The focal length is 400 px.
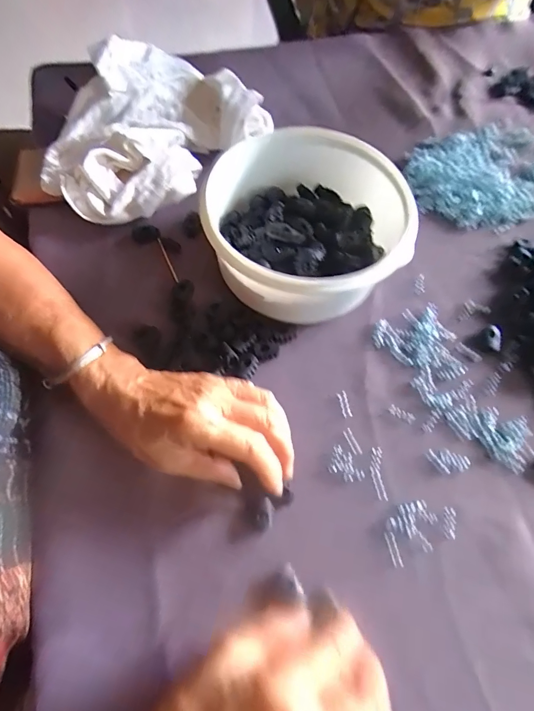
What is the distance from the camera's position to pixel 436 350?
1.124 feet

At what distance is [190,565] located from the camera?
10.50 inches

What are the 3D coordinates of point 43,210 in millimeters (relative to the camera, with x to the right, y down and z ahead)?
(-221, -144, 384)

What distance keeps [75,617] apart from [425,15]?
0.72m

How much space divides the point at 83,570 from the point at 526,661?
0.936 feet

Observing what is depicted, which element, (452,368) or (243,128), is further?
(243,128)

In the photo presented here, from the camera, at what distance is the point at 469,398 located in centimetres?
32.8

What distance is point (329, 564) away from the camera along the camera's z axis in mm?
274

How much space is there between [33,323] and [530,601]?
1.280ft

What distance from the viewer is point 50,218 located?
0.39 metres

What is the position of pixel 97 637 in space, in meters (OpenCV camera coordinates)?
(-0.104, 0.172, 0.240)

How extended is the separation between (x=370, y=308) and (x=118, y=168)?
0.27 metres

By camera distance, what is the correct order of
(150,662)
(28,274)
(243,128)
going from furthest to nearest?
1. (243,128)
2. (28,274)
3. (150,662)

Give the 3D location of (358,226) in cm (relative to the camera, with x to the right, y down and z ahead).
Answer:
(7.7, -10.9, 34.3)

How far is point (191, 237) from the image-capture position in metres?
0.39

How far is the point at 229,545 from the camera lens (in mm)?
273

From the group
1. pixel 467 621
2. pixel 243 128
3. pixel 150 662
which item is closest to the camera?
pixel 150 662

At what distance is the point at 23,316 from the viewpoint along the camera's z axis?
28.9 centimetres

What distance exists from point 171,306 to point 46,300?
3.89 inches

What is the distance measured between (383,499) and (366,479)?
18mm

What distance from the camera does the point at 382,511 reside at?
11.45 inches

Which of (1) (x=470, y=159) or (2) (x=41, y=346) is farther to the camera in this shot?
(1) (x=470, y=159)

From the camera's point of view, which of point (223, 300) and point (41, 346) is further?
point (223, 300)
